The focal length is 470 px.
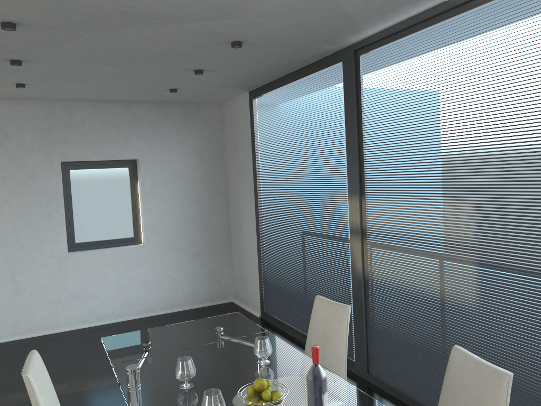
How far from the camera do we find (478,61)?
8.80 ft

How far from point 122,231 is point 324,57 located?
3477 millimetres

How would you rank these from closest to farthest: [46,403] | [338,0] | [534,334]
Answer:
[46,403], [534,334], [338,0]

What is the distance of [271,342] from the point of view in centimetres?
273

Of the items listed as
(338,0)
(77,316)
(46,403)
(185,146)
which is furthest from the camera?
(185,146)

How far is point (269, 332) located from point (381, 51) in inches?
84.2

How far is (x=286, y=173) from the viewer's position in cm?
485

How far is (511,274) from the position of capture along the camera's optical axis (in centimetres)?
257

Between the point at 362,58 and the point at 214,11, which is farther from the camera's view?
the point at 362,58

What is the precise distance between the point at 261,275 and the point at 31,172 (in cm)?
289

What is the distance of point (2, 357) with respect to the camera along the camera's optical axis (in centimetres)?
479

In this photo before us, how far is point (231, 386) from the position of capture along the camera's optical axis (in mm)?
2183

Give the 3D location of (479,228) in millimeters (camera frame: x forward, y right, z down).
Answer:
(2735, 1220, 150)

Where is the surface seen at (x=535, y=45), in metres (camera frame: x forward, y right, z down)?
(2.38, 1.34, -0.80)

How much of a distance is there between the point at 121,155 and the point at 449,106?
13.6 ft

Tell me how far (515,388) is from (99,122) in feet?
16.4

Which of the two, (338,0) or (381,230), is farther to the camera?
(381,230)

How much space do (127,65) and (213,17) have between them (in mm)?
1378

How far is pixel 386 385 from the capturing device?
142 inches

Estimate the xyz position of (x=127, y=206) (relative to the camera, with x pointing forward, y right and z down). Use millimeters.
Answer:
(6025, -1845, 44)

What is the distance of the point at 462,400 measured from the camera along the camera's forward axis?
182 cm

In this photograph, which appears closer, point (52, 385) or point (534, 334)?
point (52, 385)

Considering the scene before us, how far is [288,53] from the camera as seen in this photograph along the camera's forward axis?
3.85 metres
